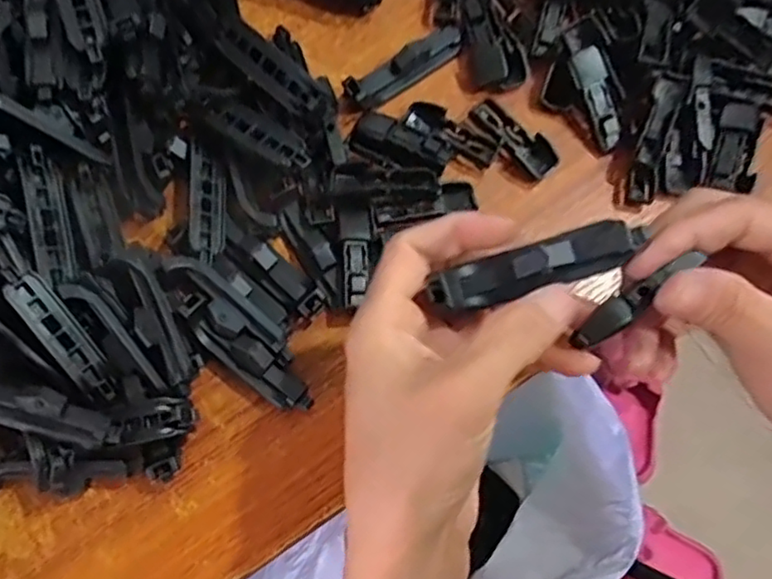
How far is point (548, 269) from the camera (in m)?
0.223
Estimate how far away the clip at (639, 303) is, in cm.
22.4
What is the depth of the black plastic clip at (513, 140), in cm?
33.0
